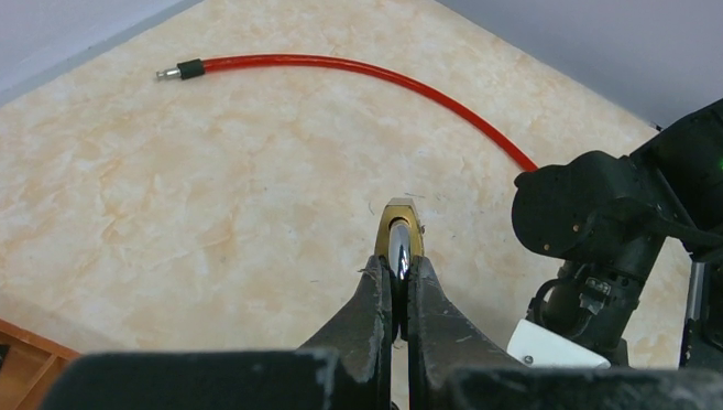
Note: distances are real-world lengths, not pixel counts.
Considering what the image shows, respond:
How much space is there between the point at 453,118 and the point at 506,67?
0.539 ft

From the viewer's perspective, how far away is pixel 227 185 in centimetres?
48.1

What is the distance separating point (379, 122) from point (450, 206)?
0.450 ft

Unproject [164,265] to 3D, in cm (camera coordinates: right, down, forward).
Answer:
(-16.8, 5.2, 42.3)

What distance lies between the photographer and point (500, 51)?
721 millimetres

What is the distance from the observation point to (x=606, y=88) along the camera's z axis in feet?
2.54

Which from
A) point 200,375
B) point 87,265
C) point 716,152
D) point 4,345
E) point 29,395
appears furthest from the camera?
point 87,265

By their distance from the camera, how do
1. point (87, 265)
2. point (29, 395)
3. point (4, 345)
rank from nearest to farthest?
point (29, 395) → point (4, 345) → point (87, 265)

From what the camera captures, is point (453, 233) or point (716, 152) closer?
point (716, 152)

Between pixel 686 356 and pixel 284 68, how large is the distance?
56.2 cm

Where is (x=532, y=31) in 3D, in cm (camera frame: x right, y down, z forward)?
(29.1, -29.6, 78.8)

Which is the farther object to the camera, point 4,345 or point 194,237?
point 194,237

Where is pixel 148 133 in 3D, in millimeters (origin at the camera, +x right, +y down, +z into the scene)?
(-214, -72, 497)

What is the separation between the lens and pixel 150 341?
0.39 m

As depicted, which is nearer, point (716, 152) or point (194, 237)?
point (716, 152)

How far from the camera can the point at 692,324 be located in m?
0.50

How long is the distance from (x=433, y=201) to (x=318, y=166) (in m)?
0.13

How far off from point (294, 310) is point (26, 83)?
0.36 m

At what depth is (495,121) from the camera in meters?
0.62

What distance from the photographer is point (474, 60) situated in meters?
0.69

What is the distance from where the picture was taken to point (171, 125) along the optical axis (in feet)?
1.67

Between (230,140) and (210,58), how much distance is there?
11.7cm

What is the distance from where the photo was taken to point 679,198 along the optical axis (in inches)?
10.98
